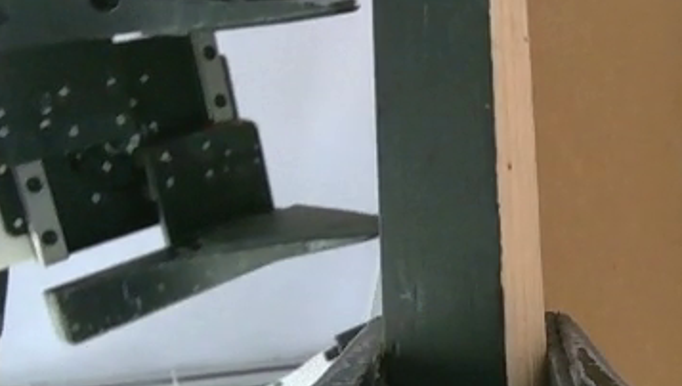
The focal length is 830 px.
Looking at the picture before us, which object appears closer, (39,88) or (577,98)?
(577,98)

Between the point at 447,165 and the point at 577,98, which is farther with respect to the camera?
the point at 577,98

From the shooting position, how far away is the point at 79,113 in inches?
12.66

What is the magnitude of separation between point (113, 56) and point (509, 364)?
255mm

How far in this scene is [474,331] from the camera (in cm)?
10.9

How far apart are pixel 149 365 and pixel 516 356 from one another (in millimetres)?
843

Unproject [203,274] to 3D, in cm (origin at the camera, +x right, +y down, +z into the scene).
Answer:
(-5.0, 3.1, 32.4)

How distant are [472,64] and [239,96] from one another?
68.5cm

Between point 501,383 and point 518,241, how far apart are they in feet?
0.065

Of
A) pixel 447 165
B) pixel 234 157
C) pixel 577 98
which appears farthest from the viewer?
pixel 234 157

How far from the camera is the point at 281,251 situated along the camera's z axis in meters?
0.316

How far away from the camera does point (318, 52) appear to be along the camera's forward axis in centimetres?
78.3

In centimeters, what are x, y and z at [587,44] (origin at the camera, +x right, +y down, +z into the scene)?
(5.5, -3.3, 17.8)

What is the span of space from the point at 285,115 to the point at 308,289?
0.677 ft

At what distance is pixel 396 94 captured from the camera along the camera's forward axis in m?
0.120

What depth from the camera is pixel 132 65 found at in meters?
0.335

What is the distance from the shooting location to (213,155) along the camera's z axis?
0.352 metres

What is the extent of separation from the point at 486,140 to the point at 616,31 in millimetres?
103

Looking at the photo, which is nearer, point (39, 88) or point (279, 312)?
point (39, 88)

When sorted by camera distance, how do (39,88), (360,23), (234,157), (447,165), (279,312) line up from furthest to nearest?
(279,312)
(360,23)
(234,157)
(39,88)
(447,165)

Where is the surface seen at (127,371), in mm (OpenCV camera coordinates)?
(-215, 185, 902)

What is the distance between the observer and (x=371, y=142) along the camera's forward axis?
2.789 feet

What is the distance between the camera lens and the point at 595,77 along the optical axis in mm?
178
